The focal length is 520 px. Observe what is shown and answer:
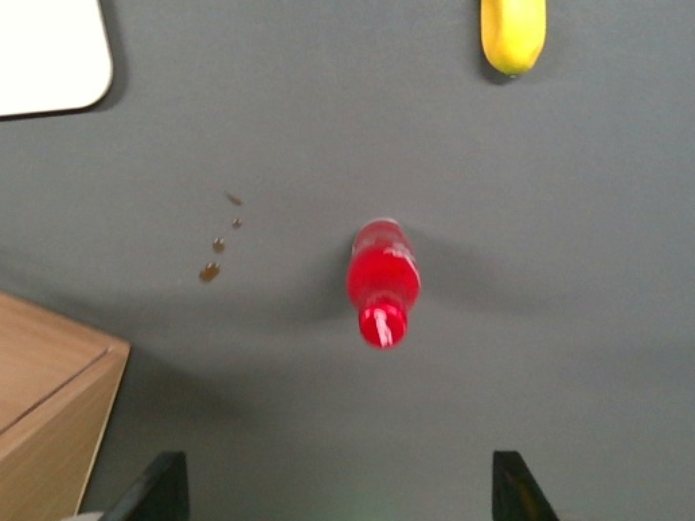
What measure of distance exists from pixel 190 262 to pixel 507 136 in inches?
11.88

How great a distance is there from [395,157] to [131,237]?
0.815 ft

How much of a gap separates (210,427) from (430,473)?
0.232 metres

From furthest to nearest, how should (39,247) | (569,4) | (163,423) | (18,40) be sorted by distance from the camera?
1. (163,423)
2. (39,247)
3. (18,40)
4. (569,4)

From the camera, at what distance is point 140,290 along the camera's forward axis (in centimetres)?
49.0

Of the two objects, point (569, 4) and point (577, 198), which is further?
point (577, 198)

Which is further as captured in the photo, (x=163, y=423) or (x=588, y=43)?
(x=163, y=423)

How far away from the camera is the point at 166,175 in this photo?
46.1cm

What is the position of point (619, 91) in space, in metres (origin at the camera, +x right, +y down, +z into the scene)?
(0.224, -0.139, 0.423)

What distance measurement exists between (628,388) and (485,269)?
19.2 centimetres

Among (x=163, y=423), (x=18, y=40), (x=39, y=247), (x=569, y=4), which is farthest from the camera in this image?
(x=163, y=423)

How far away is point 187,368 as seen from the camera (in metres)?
0.509

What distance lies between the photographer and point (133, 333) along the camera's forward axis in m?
0.502

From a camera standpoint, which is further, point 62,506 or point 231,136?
point 62,506

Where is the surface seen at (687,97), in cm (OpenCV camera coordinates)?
(28.1, -13.5, 42.1)

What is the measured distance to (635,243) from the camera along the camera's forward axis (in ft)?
1.489

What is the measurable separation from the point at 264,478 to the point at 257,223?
27.2cm

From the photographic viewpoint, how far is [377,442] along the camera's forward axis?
0.519 m

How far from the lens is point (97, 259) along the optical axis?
1.589ft

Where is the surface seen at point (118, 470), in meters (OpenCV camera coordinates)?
(-0.242, 0.223, 0.545)

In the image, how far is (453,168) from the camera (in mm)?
446

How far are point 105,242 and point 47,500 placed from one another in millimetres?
228

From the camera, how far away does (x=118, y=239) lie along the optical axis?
478mm
